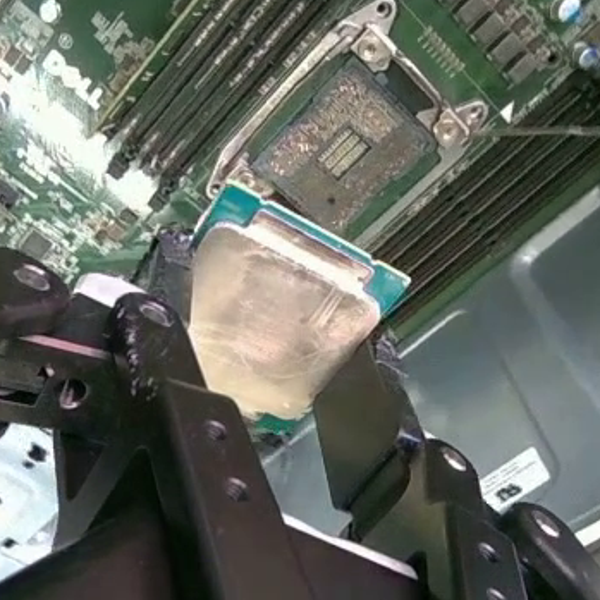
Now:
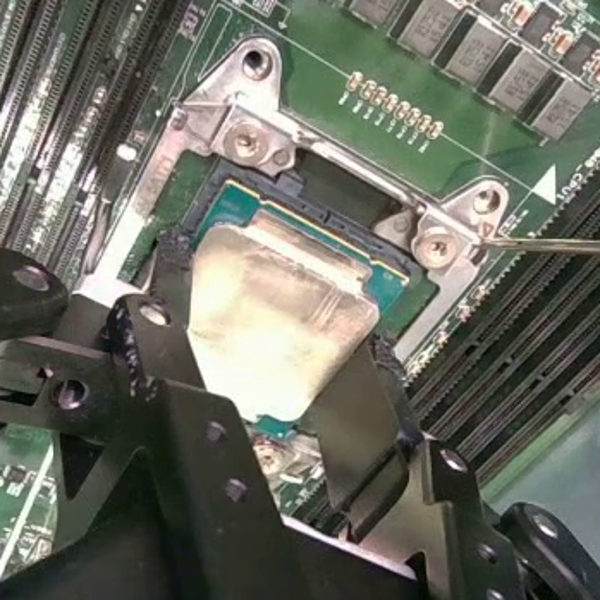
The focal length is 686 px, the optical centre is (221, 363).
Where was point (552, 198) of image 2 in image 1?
[509, 120]
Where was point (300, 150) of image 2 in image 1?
[391, 61]
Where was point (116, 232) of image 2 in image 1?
[282, 85]
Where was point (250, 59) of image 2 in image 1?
[380, 7]
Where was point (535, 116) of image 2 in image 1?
[509, 69]
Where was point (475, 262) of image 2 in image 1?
[464, 145]
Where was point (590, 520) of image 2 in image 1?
[495, 310]
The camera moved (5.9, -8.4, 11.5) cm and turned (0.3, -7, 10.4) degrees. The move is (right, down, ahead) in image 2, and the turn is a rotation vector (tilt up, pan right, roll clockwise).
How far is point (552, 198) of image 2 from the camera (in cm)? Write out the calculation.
Match in image 1: (509, 120)
Lens distortion: small
Corrected for the turn = (509, 120) rotated by (-0.3, 7, -10.4) degrees = (560, 52)
Disparity in y = 52 - 198 = -146 px
Pixels from centre = 52 - 363 = -311 px
Depth = (focal length * move down - pixels from centre * move ahead) / disparity = (686 * (-8.4) - (-311) * 11.5) / (-146) = (-5762.4 - (-3576.5)) / (-146) = -2185.9 / (-146) = 15.0 cm
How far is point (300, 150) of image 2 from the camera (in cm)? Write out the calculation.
Match in image 1: (391, 61)
Lens distortion: small
Corrected for the turn = (391, 61) rotated by (-0.3, 7, -10.4) degrees = (422, 21)
Disparity in y = 21 - 150 = -129 px
Pixels from centre = 21 - 363 = -342 px
Depth = (focal length * move down - pixels from centre * move ahead) / disparity = (686 * (-8.4) - (-342) * 11.5) / (-129) = (-5762.4 - (-3933)) / (-129) = -1829.4 / (-129) = 14.2 cm
